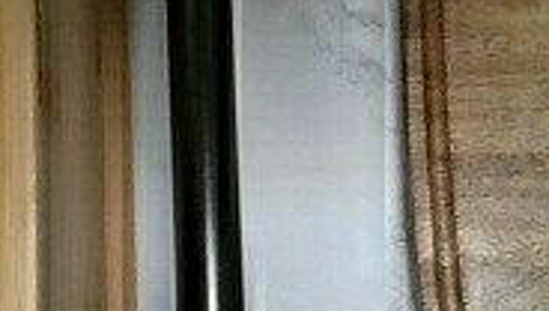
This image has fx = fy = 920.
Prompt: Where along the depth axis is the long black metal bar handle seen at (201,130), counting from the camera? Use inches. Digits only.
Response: 11.1

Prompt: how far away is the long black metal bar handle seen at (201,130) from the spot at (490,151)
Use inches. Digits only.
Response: 4.9

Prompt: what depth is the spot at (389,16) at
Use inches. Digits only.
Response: 14.6

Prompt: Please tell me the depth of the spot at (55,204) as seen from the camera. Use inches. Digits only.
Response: 11.2

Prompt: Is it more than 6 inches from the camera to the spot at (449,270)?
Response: Yes

